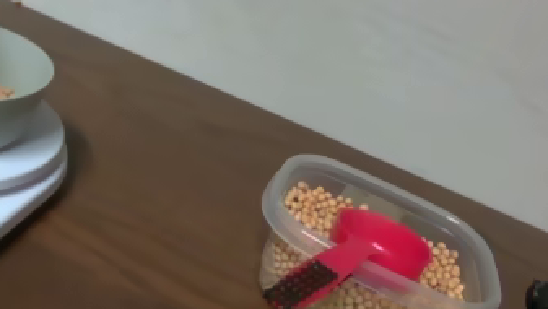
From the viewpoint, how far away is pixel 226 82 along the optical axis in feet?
2.063

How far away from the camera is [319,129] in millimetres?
632

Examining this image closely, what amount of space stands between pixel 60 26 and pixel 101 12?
0.053 m

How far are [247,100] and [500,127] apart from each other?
28.4 centimetres

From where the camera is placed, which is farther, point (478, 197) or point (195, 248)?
point (478, 197)

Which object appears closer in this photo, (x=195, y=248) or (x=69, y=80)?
(x=195, y=248)

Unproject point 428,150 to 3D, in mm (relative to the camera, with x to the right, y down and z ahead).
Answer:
(177, -4, 619)

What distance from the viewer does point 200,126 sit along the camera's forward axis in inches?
21.09

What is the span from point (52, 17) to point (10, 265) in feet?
1.404

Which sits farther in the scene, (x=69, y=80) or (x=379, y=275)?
(x=69, y=80)

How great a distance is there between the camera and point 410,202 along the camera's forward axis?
0.399 metres

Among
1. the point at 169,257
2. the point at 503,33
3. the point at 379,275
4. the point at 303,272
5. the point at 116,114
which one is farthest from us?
the point at 503,33

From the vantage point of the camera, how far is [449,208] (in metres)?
0.594

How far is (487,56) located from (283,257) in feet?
1.189

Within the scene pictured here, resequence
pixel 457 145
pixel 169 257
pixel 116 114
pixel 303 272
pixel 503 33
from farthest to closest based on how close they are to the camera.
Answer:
pixel 457 145 → pixel 503 33 → pixel 116 114 → pixel 169 257 → pixel 303 272

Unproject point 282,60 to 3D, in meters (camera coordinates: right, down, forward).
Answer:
(0.008, -0.106, 0.607)

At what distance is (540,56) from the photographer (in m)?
0.558

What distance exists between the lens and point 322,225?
1.208 ft

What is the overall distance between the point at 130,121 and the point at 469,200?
39.7 centimetres

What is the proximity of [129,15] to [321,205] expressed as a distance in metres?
0.370

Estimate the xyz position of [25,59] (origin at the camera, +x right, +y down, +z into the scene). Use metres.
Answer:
(-0.175, -0.067, 0.362)

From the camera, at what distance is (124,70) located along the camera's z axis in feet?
1.915

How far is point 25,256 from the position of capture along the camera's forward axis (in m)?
0.310
